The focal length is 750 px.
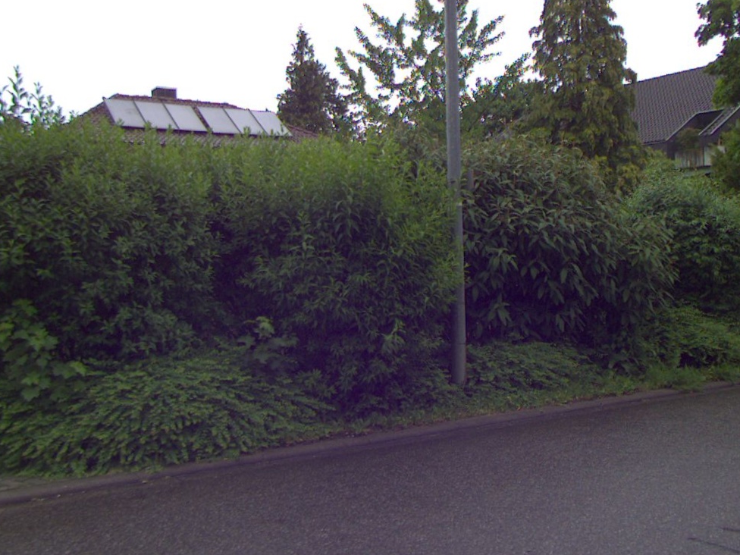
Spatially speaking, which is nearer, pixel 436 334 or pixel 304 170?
pixel 304 170

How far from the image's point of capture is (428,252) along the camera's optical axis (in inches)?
290

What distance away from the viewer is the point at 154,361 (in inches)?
243

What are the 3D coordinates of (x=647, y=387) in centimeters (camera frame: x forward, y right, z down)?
(886, 316, 121)

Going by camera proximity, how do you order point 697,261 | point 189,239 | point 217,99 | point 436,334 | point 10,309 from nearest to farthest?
point 10,309
point 189,239
point 436,334
point 697,261
point 217,99

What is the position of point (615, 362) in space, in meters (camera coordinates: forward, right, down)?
(9.54, 3.03, 1.01)

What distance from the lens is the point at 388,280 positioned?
22.3 feet

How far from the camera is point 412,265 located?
7.25m

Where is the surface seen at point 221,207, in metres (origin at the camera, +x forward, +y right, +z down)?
(7.15, -1.45, -0.66)

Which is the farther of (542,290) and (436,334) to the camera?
(542,290)

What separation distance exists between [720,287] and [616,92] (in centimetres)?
1441

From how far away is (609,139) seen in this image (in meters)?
24.0

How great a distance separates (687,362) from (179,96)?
2626 cm

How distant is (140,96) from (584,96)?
1765 cm

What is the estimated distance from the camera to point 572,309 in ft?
31.4

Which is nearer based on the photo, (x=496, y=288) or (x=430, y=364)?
(x=430, y=364)

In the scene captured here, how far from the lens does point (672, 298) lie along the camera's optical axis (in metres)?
10.8

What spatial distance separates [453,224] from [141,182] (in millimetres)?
3194

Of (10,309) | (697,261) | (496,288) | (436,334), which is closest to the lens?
(10,309)

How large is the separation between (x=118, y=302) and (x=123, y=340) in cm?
36

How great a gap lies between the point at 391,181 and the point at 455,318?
1580mm

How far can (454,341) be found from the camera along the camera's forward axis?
26.1 feet

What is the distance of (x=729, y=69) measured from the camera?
16.8 m
